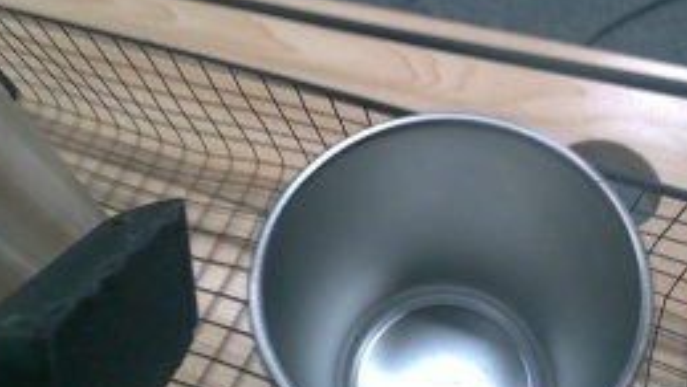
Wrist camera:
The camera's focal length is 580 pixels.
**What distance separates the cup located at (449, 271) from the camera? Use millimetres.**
~133 mm

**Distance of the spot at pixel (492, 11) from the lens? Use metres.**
~1.241 m

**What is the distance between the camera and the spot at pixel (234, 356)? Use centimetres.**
~22.8 cm

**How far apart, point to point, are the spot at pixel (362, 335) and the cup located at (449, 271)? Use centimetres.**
~2.5 cm

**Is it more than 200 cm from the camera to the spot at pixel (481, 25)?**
No

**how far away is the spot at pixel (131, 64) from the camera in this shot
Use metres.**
~0.334 m

